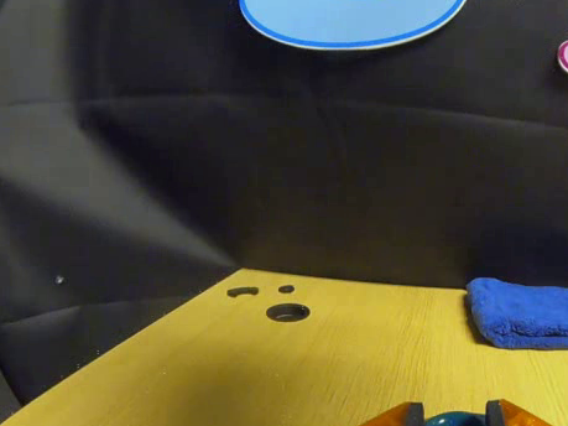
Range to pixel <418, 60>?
16.0 inches
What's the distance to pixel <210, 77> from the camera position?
19.7 inches
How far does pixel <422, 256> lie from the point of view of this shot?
20.7 inches
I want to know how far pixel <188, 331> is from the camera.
17.9 inches
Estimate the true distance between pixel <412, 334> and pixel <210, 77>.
17.3 inches
